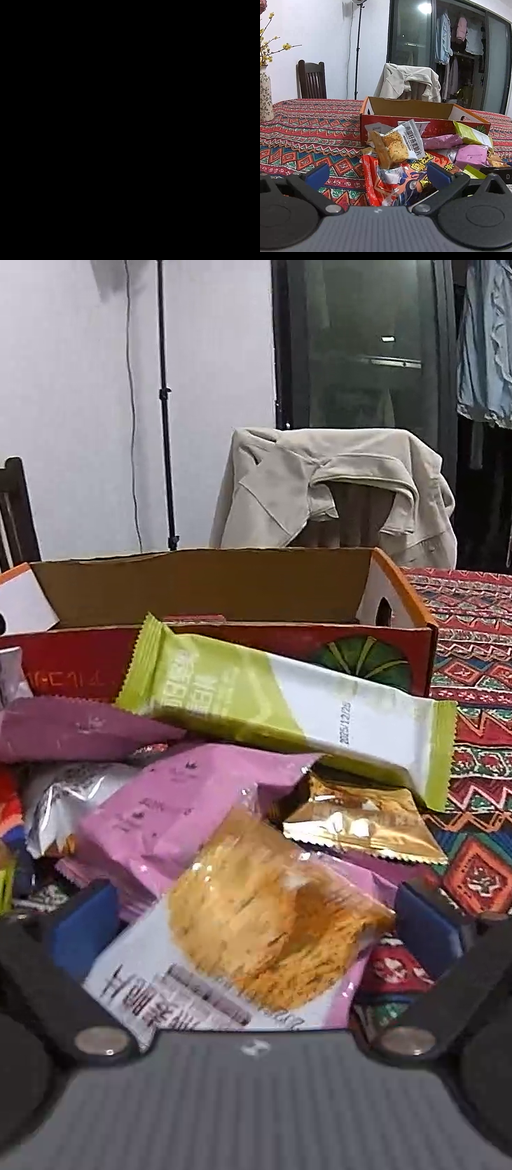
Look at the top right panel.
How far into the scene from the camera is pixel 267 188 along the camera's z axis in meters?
0.07

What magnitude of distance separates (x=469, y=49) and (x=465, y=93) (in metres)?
1.43

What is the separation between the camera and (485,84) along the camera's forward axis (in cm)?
216.6

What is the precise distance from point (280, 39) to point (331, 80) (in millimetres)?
841

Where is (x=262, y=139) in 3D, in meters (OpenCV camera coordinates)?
(-0.309, 0.035, 0.291)

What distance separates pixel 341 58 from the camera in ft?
5.21

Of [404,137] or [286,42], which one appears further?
[286,42]

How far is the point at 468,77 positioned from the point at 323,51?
12.208 ft

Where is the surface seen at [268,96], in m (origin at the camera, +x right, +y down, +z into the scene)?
(-0.390, -0.101, 0.395)

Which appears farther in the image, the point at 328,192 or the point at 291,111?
the point at 291,111

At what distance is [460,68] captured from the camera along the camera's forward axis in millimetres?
3354

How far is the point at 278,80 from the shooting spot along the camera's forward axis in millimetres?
620

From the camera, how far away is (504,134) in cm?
47.2

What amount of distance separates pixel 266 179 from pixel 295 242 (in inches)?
2.22

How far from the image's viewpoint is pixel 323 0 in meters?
0.90

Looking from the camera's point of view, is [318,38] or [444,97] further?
[444,97]

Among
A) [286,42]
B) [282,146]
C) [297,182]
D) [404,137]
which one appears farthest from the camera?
[286,42]

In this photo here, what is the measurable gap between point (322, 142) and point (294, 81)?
0.68 m

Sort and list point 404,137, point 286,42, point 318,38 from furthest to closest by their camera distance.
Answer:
point 318,38
point 286,42
point 404,137

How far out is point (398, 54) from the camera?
2.01 m

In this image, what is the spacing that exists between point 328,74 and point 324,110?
0.91 meters

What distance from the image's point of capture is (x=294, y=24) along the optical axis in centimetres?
63.4

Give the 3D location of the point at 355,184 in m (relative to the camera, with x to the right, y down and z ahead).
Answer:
(-0.044, 0.088, 0.214)
